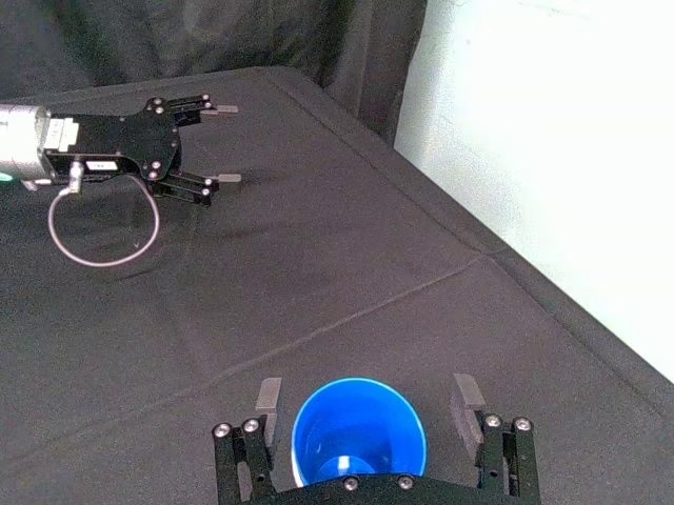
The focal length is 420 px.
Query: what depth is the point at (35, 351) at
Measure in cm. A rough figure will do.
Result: 33
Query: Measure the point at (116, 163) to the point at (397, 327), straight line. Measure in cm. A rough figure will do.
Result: 27
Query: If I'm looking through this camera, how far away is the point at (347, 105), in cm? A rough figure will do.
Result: 87
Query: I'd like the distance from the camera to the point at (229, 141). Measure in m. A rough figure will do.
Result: 0.58
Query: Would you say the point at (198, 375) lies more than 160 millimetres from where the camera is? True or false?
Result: true
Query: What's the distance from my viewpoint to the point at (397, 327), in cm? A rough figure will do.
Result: 37
